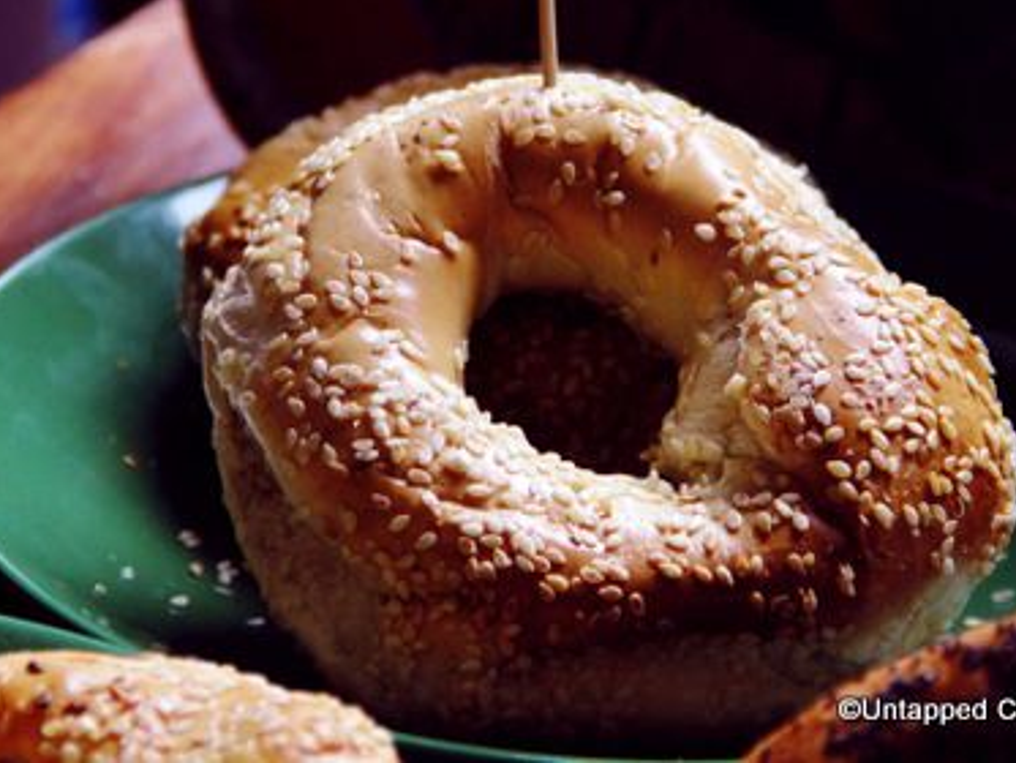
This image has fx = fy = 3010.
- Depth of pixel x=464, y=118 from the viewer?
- 15.6 in
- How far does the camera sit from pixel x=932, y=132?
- 19.3 in
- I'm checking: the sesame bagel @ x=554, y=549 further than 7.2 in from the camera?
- Yep
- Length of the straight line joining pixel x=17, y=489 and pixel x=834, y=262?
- 4.4 in
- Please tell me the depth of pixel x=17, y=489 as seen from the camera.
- 15.7 in
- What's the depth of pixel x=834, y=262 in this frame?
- 15.3 in
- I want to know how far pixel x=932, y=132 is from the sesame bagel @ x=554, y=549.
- 6.0 in
